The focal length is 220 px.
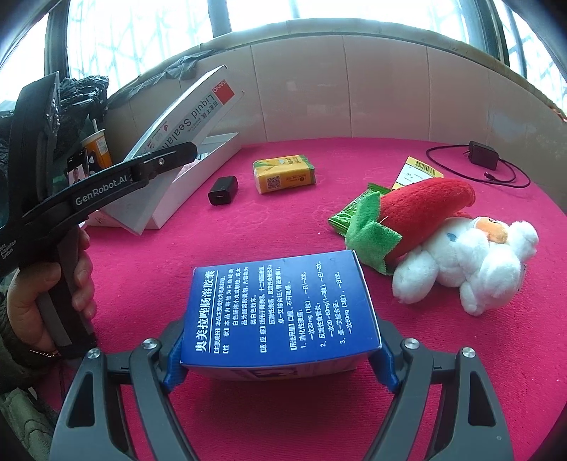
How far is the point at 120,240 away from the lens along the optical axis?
0.819 ft

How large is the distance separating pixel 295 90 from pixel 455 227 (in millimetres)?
432

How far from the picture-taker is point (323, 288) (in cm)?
8.9

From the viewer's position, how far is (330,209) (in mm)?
229

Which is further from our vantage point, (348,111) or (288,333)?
(348,111)

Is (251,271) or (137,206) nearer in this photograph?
(251,271)

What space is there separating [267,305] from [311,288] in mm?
20

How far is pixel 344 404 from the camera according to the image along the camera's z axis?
0.09m

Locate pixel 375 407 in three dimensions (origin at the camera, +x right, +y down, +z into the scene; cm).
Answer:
(5.0, 8.9, 8.3)

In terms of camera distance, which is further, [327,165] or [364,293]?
[327,165]

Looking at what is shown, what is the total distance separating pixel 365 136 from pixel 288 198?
12.39 inches

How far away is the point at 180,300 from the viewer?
161mm

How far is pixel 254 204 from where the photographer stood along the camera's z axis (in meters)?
0.26

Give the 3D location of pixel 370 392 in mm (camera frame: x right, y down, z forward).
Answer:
(49, 83, 91)

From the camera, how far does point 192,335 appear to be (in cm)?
7.9

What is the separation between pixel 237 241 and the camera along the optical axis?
211 millimetres

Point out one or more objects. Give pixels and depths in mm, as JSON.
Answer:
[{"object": "plush toy", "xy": [460, 255], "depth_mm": 103}, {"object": "red tablecloth", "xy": [283, 220], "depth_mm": 227}, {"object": "blue medicine box", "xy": [279, 304], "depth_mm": 86}]

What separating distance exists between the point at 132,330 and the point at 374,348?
0.581ft
